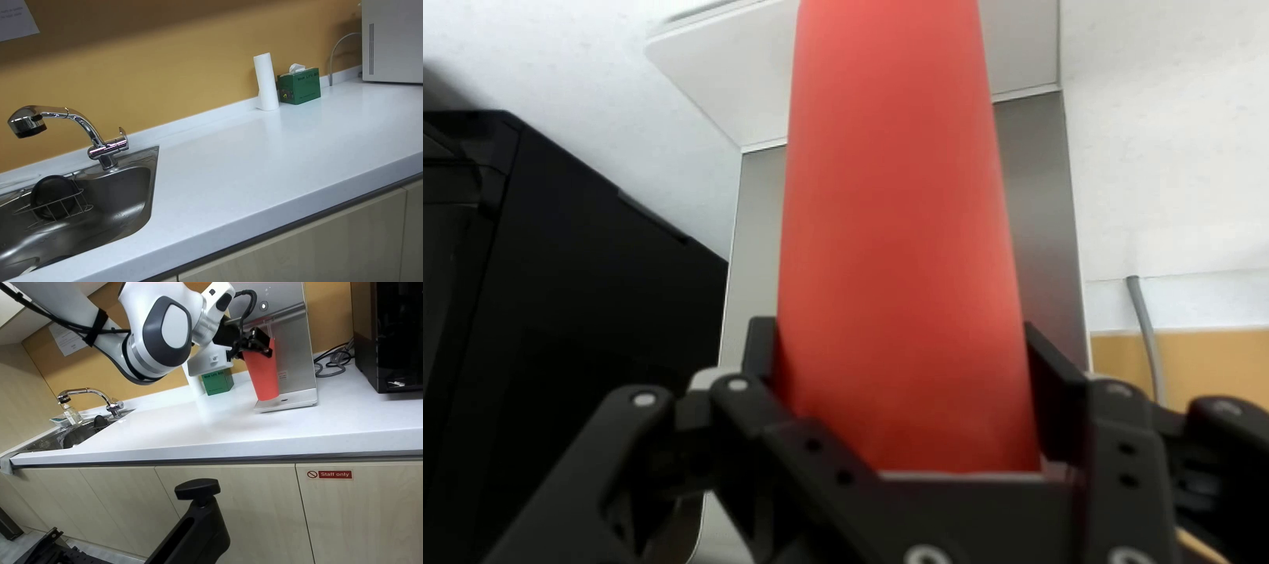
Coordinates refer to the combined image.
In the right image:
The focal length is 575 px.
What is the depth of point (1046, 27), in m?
0.24
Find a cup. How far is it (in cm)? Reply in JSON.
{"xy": [897, 220], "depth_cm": 14.0}
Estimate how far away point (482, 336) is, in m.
0.34
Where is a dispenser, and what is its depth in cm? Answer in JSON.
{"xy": [756, 258], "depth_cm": 32.5}
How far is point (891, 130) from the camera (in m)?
0.15
